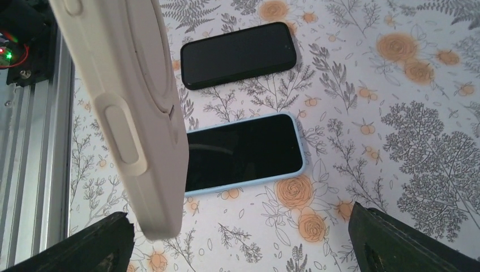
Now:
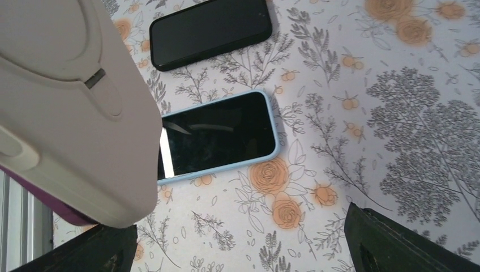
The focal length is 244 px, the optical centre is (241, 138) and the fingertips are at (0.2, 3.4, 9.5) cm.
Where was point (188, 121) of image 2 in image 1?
[217, 137]
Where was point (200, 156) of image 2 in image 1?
[228, 171]
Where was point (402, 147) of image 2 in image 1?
[414, 169]
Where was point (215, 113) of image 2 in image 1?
[244, 131]
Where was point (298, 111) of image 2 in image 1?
[321, 133]
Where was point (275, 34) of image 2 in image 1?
[298, 65]
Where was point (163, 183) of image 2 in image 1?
[189, 195]
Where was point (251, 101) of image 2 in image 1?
[278, 122]
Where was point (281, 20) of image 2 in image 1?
[303, 53]
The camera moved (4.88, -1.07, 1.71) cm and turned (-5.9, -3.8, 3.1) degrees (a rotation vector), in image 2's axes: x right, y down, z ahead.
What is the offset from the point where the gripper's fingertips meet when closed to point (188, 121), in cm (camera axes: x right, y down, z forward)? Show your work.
In image 1: (217, 137)
Lens distortion: small
Corrected for the turn = (217, 137) rotated by (5.9, 3.8, -3.1) degrees = (232, 113)
Shift in x = 232 - 188 = 44 px
Pixels from centre = 232 - 241 = -9 px
Depth = (focal length · move right - pixels from centre · move ahead) / shift = (244 · 4.88 - (-9) · 1.71) / 44 = (1190.72 - (-15.39)) / 44 = 1206.11 / 44 = 27.4 cm
Right of the camera = (x - centre x) · depth / focal length = (188 - 241) · 27.4 / 244 = -6.0 cm
Down from the camera = (y - centre y) · depth / focal length = (121 - 138) · 27.4 / 244 = -1.9 cm
Offset = (right, down, depth) - fingertips = (-6.0, -1.9, 27.4) - (0.2, 3.4, 9.5) = (-6.2, -5.3, 17.9) cm
Would closing now pinch that exact spot? no
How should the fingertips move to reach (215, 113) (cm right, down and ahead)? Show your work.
In image 1: (244, 131)
Lens distortion: small
Corrected for the turn = (244, 131) rotated by (5.9, 3.8, -3.1) degrees = (259, 105)
Shift in x = 259 - 215 = 44 px
Pixels from centre = 259 - 241 = 18 px
Depth = (focal length · move right - pixels from centre · move ahead) / shift = (244 · 4.88 - 18 · 1.71) / 44 = (1190.72 - 30.78) / 44 = 1159.94 / 44 = 26.4 cm
Right of the camera = (x - centre x) · depth / focal length = (215 - 241) · 26.4 / 244 = -2.8 cm
Down from the camera = (y - centre y) · depth / focal length = (113 - 138) · 26.4 / 244 = -2.7 cm
Offset = (right, down, depth) - fingertips = (-2.8, -2.7, 26.4) - (0.2, 3.4, 9.5) = (-3.0, -6.1, 16.9) cm
Would closing now pinch that exact spot? no
